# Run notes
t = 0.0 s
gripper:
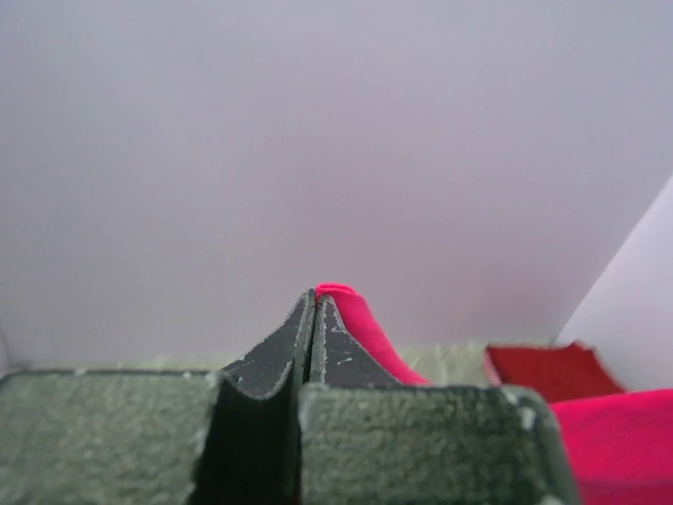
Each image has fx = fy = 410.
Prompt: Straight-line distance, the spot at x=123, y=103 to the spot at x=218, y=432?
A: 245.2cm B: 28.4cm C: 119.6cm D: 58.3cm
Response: D

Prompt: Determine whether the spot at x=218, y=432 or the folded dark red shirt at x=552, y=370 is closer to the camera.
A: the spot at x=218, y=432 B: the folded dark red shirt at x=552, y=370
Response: A

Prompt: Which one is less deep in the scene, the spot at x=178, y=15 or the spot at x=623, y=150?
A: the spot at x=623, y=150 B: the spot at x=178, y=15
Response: B

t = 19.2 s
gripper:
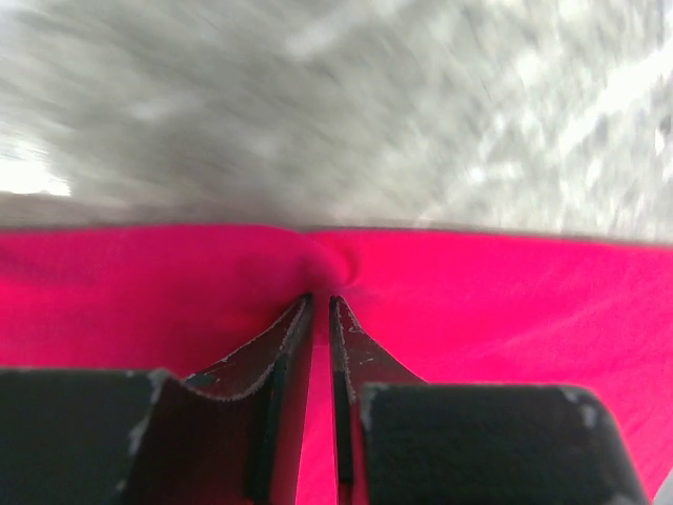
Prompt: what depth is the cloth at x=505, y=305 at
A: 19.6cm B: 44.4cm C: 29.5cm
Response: A

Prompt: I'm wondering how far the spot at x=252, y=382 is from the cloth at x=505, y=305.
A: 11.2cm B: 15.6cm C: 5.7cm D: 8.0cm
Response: B

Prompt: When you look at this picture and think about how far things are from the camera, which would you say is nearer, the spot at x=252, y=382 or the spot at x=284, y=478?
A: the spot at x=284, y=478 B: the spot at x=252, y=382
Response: B

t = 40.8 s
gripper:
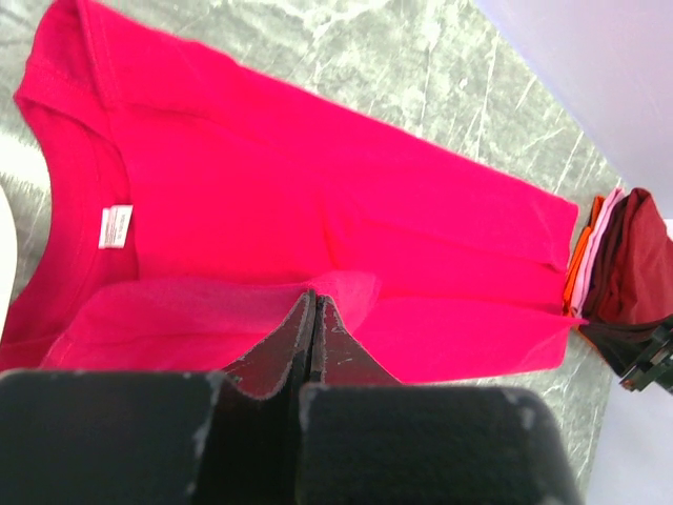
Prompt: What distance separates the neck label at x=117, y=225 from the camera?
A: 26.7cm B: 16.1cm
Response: A

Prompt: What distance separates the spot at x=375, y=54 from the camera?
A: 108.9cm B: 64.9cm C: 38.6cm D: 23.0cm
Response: C

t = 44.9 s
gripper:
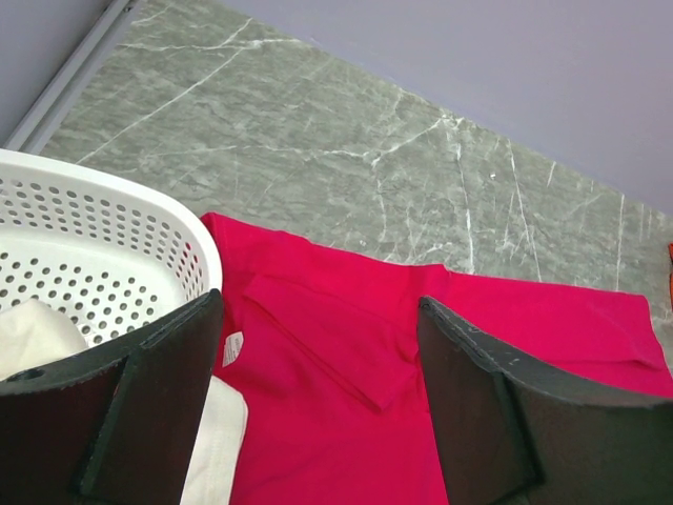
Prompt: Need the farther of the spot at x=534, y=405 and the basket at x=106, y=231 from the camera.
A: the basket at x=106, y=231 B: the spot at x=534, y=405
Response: A

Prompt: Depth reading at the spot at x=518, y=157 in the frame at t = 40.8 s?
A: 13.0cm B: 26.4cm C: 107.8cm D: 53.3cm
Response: D

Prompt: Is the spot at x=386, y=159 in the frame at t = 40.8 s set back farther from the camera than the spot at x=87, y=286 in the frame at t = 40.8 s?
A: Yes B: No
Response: A

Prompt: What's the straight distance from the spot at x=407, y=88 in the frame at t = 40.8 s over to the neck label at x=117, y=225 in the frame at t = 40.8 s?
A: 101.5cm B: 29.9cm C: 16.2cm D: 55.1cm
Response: B

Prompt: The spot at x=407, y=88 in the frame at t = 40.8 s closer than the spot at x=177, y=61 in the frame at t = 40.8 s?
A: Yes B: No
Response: B

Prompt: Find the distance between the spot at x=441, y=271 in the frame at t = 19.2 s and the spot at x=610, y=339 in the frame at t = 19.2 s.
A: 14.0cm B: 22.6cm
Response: A

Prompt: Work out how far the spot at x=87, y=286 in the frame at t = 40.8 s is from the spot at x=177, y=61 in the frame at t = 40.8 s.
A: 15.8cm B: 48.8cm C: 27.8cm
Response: A

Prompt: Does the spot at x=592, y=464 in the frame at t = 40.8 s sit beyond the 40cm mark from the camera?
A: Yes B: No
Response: A

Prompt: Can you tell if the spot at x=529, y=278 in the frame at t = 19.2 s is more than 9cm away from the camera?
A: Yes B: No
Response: A

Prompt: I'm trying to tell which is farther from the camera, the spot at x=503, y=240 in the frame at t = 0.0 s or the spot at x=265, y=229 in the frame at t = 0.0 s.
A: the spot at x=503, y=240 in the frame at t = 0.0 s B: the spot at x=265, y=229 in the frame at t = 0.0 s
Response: A

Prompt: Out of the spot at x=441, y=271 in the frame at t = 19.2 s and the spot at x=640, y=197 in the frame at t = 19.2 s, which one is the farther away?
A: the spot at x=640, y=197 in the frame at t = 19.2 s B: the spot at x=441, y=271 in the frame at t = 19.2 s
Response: A

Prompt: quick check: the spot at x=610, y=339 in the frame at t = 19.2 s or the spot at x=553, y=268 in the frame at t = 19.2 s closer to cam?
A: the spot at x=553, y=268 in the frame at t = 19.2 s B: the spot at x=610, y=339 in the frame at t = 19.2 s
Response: A

